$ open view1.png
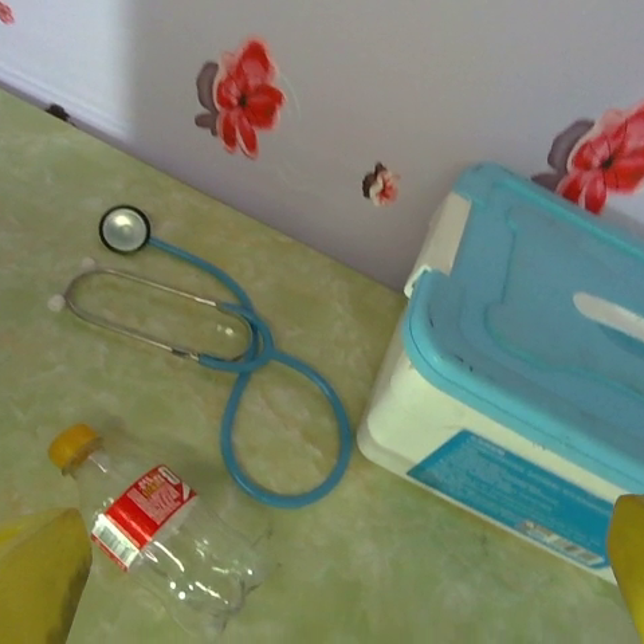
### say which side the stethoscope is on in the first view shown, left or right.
left

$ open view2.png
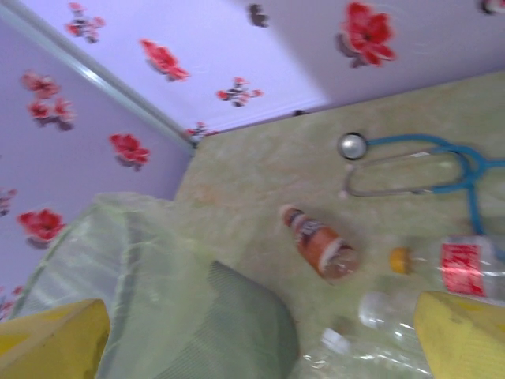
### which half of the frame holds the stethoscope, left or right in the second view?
right

